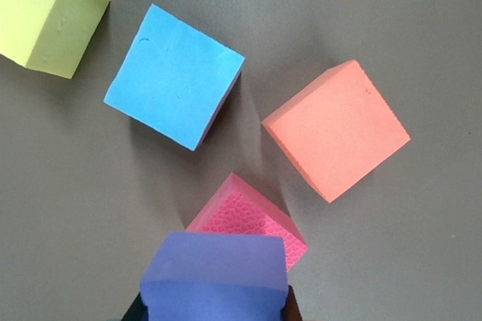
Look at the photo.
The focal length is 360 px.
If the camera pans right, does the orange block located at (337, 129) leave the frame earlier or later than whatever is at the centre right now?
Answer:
later
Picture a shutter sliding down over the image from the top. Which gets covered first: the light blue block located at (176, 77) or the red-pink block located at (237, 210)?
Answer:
the light blue block
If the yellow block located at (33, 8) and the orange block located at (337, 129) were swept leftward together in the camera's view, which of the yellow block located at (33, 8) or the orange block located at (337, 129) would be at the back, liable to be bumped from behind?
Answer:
the orange block
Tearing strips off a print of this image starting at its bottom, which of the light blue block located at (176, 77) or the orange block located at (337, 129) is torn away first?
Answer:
the orange block
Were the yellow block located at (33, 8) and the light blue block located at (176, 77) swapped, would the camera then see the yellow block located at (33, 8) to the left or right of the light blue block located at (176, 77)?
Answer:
right
